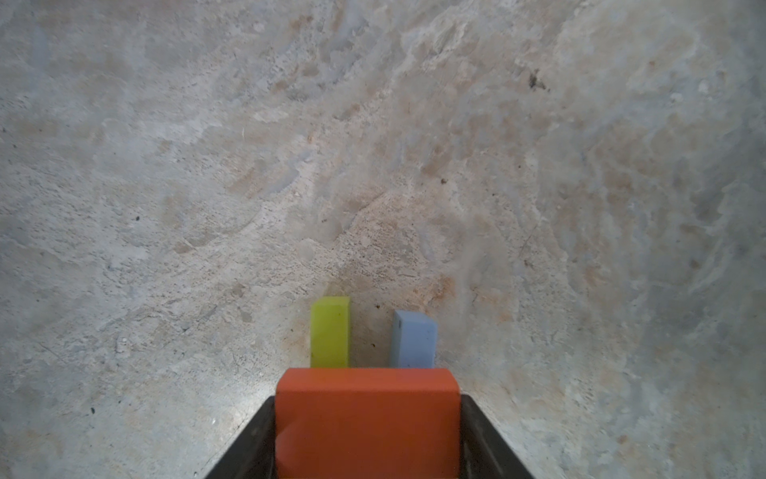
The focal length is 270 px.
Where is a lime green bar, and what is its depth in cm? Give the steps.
Position in the image: (336, 355)
Opposite edges: (310, 332), (350, 332)
Apparent span = 350 - 310 = 40 px
Real span ~ 1.6 cm
Distance = focal length * real span / apparent span = 270 * 1.6 / 40 = 10.8 cm
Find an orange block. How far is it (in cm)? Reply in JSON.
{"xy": [363, 423], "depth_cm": 8.1}
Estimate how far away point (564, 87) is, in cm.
14.4
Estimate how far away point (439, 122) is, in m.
0.14
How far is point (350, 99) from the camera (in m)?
0.14
